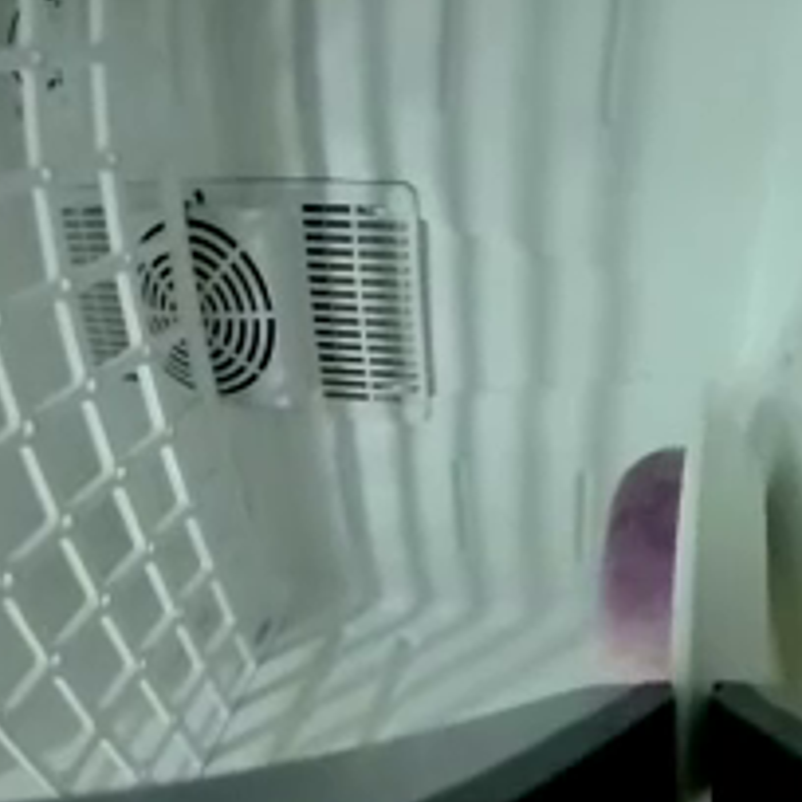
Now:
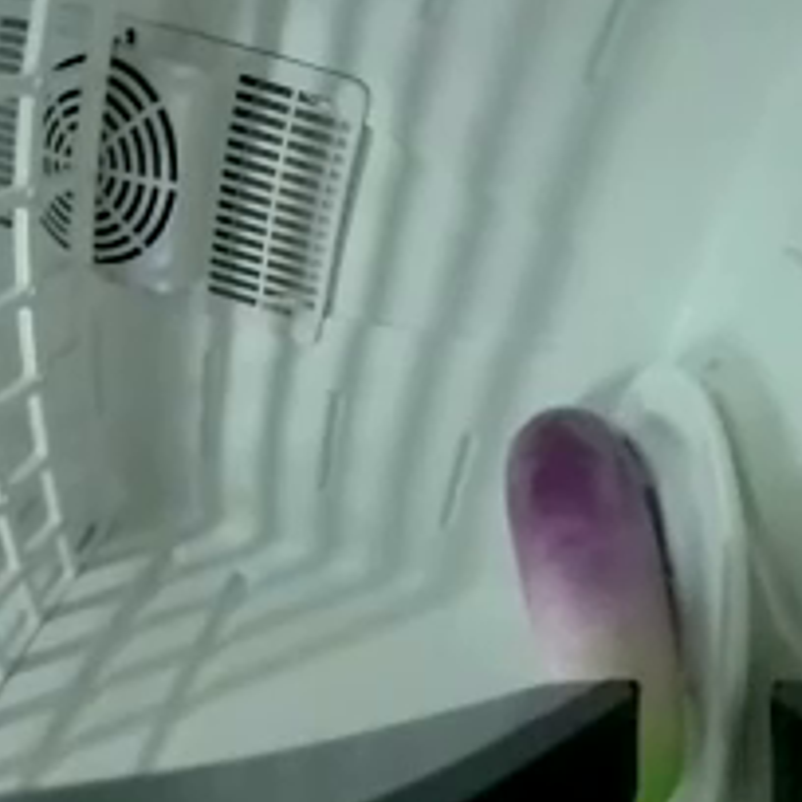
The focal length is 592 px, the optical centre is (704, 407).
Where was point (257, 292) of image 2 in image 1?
[367, 388]
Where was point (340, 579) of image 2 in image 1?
[495, 629]
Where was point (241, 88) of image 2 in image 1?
[306, 216]
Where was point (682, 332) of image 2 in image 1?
[752, 336]
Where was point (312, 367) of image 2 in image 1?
[430, 443]
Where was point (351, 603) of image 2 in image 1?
[509, 649]
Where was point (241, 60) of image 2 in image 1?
[299, 192]
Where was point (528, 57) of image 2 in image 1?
[544, 117]
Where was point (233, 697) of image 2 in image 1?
hidden
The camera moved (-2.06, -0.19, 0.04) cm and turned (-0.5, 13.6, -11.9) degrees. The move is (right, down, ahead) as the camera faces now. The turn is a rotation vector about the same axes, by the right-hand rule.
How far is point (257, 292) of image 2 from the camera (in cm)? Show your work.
Same point in image 1: (367, 388)
Lens distortion: too large to triangulate
Estimated depth ≈ 20.5 cm
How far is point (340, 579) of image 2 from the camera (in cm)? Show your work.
Same point in image 1: (495, 629)
Lens distortion: too large to triangulate
Estimated depth ≈ 26.8 cm
